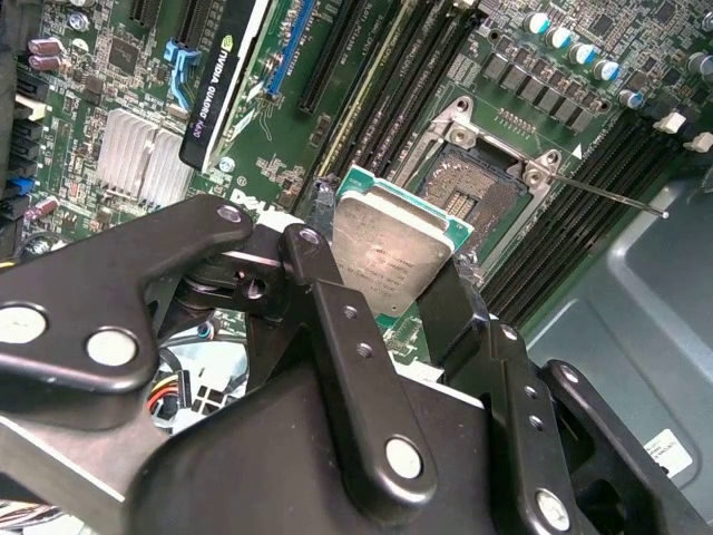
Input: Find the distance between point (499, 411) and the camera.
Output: 90 millimeters
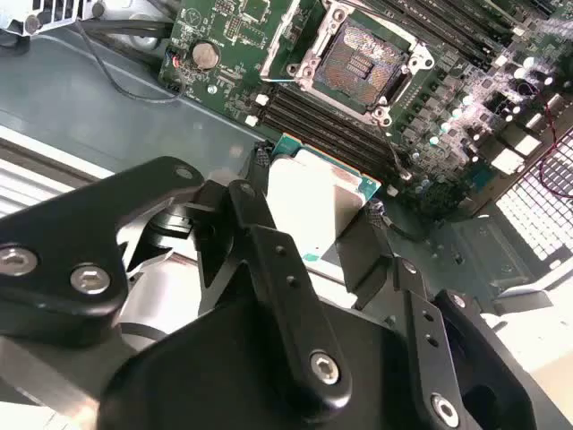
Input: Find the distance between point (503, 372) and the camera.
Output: 90 millimeters
